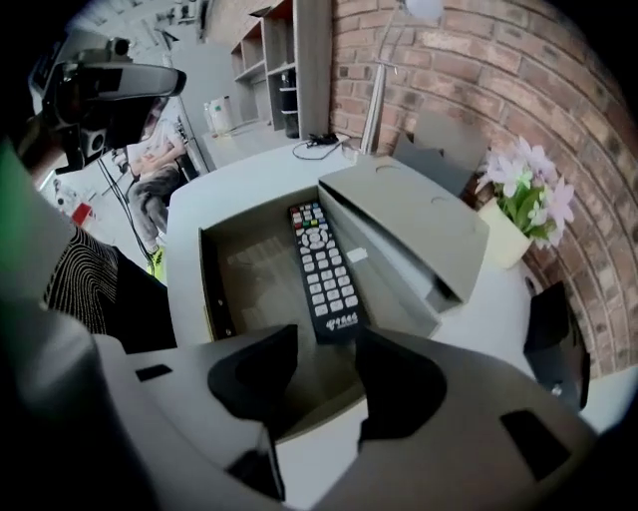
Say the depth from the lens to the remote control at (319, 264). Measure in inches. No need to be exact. Depth: 6 inches.
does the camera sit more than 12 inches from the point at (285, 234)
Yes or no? no
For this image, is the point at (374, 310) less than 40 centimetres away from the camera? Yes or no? yes
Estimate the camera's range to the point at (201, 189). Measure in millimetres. Estimated at 283 millimetres.
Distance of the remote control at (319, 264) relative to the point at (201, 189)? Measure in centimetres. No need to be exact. I'd say 35 centimetres.
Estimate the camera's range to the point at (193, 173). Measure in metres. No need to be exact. Somewhere near 1.61 metres.
